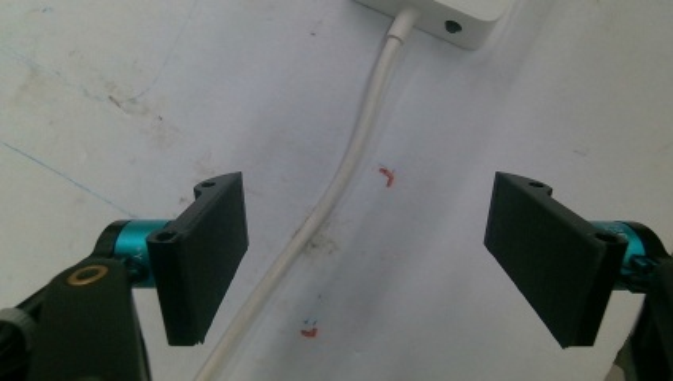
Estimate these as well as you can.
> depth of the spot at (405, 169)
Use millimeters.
The depth is 190 mm.
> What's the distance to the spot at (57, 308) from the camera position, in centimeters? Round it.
Its depth is about 6 cm.
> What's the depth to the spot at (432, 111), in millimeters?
It's roughly 190 mm from the lens.
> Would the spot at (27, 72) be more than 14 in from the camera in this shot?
nope
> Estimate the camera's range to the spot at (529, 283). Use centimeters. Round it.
Looks like 9 cm.
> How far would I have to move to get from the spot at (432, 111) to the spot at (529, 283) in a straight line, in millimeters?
About 121 mm apart.
